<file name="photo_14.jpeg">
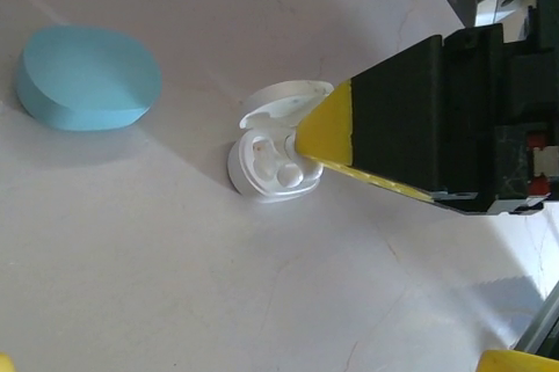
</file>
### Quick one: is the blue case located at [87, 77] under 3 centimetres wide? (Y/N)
N

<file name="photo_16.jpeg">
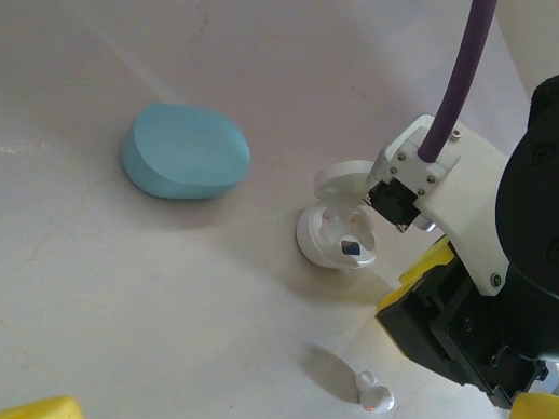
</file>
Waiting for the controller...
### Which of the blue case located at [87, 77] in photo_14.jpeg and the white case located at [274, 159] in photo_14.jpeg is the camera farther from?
the white case

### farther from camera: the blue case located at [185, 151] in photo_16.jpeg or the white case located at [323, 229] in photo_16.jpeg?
the white case

